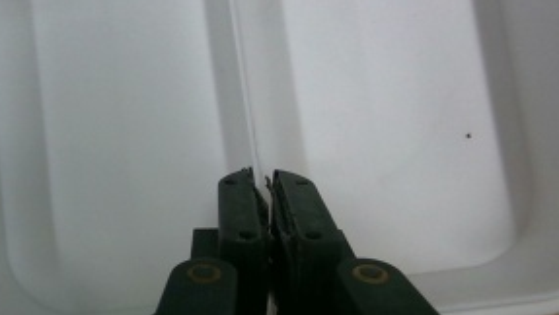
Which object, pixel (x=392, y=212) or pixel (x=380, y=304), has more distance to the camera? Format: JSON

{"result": "pixel (x=392, y=212)"}

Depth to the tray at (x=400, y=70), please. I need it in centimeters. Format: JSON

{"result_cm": 17.0}

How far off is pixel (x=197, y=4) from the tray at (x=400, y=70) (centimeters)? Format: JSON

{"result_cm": 8.2}

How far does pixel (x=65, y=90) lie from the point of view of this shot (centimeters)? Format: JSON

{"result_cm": 16.7}

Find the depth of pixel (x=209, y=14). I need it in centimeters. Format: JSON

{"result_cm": 16.5}

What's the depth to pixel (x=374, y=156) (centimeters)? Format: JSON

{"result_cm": 17.0}

